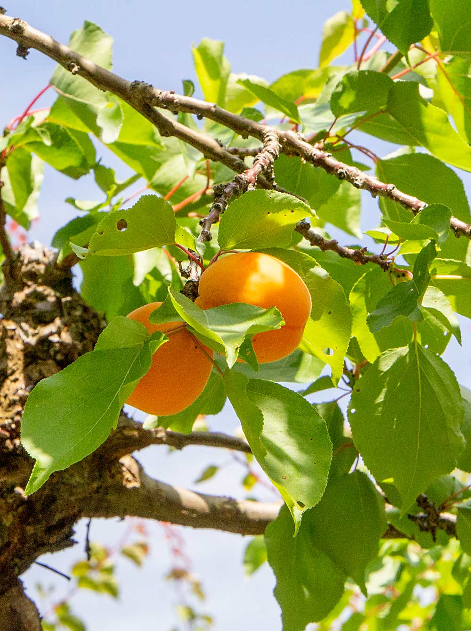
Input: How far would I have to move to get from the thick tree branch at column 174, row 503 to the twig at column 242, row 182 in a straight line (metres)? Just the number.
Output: 0.274
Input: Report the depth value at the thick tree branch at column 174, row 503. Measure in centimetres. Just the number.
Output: 58.2
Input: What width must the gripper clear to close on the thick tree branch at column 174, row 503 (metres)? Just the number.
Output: 0.022
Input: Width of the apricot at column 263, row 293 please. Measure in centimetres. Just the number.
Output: 4.2
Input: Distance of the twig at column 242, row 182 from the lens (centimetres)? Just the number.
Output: 37.5
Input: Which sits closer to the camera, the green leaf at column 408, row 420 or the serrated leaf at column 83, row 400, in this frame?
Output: serrated leaf
